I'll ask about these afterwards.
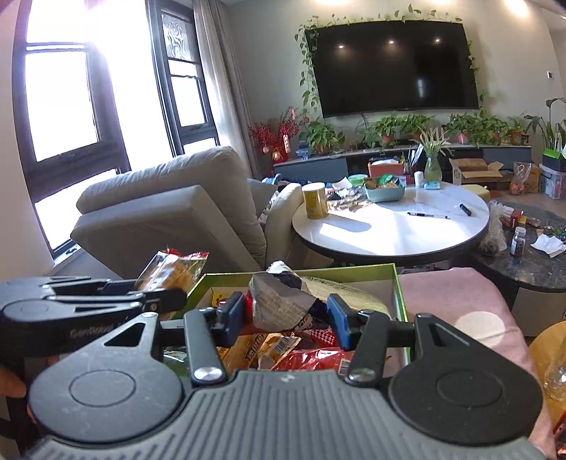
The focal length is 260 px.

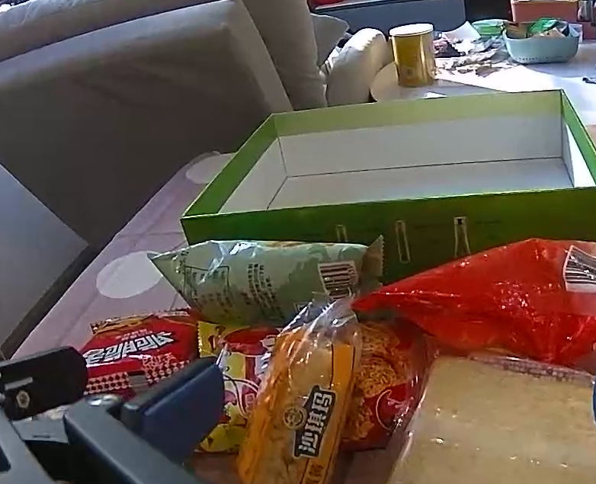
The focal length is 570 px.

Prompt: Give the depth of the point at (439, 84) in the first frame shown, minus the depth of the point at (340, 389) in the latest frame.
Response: 1.63 m

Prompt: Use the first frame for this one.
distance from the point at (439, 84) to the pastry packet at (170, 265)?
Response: Roughly 2.67 m

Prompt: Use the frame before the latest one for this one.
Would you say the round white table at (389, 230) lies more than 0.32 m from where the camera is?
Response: Yes

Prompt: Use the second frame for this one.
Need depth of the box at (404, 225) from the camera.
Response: Roughly 0.33 m

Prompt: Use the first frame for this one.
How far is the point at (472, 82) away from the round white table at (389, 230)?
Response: Roughly 2.29 m

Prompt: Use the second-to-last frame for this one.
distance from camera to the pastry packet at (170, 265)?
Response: Roughly 0.21 m

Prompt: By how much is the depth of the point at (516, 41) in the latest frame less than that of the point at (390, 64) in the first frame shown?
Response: 0.84 m

